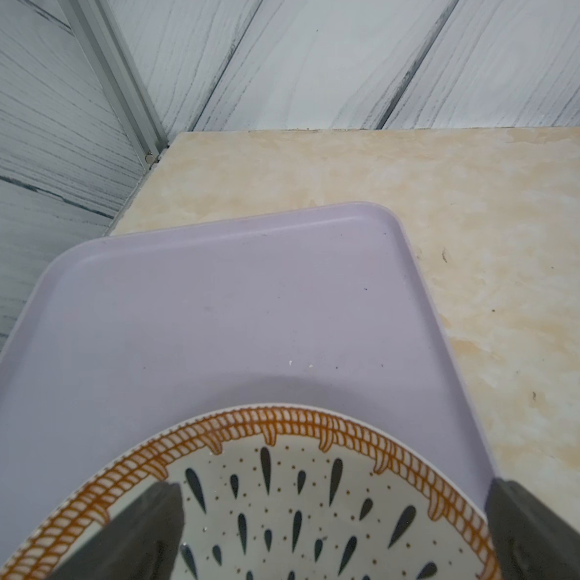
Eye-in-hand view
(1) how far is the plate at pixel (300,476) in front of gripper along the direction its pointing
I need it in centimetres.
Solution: approximately 3.6 cm
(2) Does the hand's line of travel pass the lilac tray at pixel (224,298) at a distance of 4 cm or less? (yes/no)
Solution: no
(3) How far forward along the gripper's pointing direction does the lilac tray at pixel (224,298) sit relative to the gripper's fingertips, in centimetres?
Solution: approximately 13.8 cm
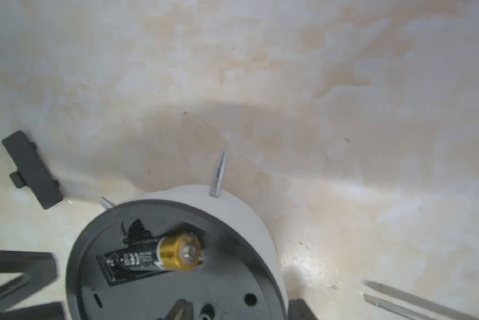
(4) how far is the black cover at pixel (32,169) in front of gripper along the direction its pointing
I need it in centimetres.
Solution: approximately 9.4 cm
